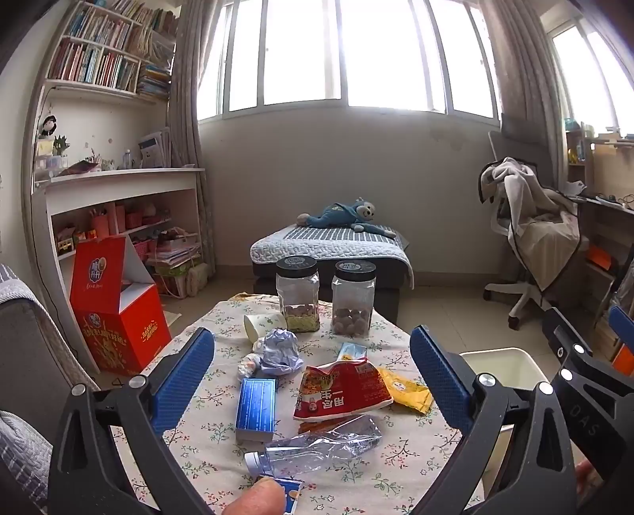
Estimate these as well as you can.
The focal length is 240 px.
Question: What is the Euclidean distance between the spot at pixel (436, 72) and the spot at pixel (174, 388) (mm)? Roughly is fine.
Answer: Approx. 1782 mm

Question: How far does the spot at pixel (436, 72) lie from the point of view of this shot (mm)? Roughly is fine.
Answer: Approx. 1037 mm

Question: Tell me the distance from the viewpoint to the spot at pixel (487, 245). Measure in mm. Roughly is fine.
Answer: Approx. 1281 mm

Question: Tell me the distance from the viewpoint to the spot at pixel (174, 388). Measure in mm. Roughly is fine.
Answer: Approx. 72 mm

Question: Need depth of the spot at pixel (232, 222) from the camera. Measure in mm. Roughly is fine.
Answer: Approx. 1502 mm

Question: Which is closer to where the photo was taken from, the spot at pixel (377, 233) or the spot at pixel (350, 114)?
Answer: The spot at pixel (377, 233)

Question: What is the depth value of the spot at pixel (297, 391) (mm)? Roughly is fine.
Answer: Approx. 390 mm

